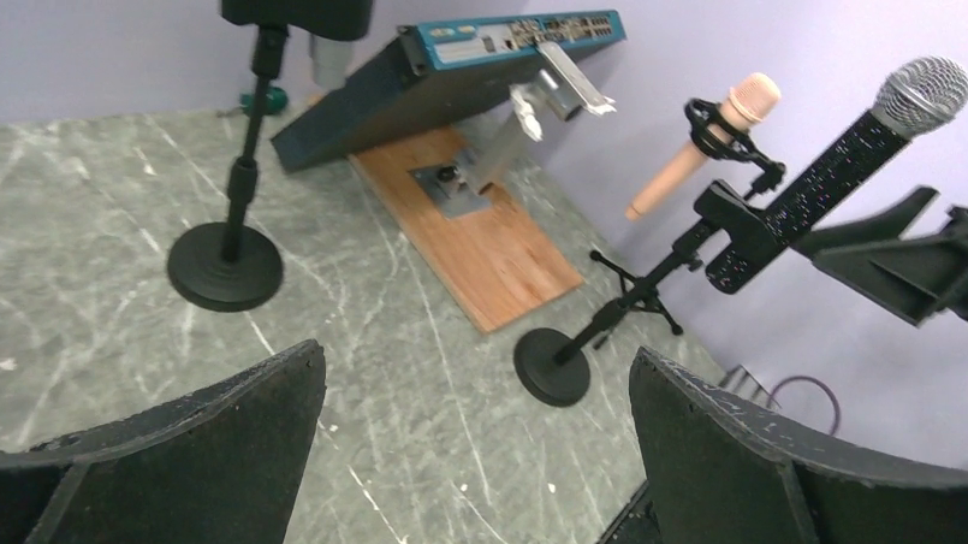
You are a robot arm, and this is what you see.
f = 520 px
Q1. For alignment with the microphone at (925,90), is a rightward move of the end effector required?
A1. Yep

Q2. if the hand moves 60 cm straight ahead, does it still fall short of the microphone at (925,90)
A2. Nope

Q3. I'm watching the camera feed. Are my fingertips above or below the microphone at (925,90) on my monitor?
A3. Below

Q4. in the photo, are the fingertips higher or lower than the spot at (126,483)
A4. Higher

